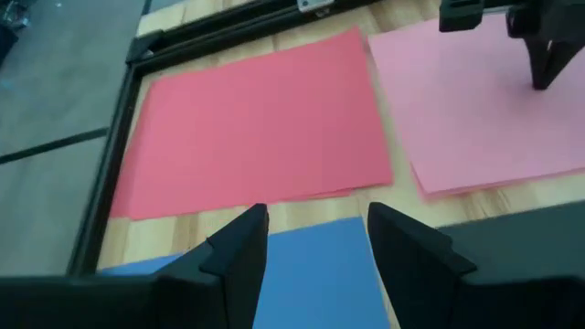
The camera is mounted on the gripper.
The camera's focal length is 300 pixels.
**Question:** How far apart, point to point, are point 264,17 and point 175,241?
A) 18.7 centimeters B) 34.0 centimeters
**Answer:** B

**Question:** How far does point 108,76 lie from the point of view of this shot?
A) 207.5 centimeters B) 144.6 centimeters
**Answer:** A

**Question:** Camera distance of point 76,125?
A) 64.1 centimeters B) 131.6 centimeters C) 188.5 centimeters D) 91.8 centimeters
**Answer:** C

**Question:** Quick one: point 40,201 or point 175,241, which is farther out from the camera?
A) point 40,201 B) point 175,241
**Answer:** A

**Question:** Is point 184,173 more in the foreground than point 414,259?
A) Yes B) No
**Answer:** B

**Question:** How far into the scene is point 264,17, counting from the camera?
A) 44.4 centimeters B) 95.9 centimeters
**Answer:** A

